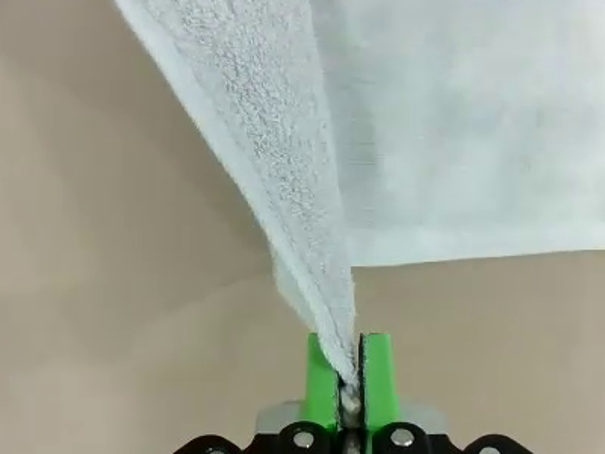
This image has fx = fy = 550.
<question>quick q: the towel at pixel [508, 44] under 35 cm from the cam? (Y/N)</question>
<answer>Y.</answer>
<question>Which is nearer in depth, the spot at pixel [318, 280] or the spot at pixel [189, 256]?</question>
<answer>Pretty sure it's the spot at pixel [318, 280].</answer>
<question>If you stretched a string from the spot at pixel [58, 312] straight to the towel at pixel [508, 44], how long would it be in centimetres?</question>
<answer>My estimate is 24.8 cm.</answer>
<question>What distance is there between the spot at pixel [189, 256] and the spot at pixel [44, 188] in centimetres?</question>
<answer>Best guess: 7.5 cm.</answer>
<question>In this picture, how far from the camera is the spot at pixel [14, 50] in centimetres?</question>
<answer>I'd estimate 20.9 cm.</answer>
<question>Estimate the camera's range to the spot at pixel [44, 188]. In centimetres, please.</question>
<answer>I'd estimate 23.1 cm.</answer>
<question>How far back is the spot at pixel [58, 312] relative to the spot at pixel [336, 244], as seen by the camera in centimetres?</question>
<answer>11.4 cm farther.</answer>
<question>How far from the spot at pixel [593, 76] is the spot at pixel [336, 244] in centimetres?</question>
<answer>That's roughly 17.6 cm.</answer>
